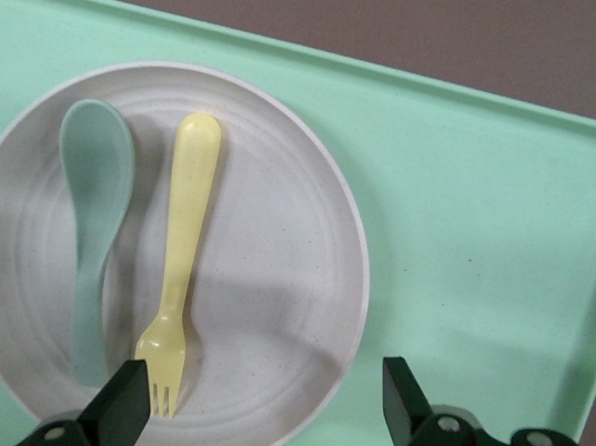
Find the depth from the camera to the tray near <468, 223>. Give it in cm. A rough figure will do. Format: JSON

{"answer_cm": 21}

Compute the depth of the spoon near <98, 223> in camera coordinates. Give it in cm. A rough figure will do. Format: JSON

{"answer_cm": 20}

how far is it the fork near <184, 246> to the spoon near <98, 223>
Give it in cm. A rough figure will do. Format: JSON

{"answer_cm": 4}

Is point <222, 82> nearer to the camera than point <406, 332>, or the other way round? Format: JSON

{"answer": "point <222, 82>"}

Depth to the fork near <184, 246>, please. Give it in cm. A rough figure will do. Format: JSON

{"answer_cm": 21}

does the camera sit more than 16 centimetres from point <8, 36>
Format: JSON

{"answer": true}

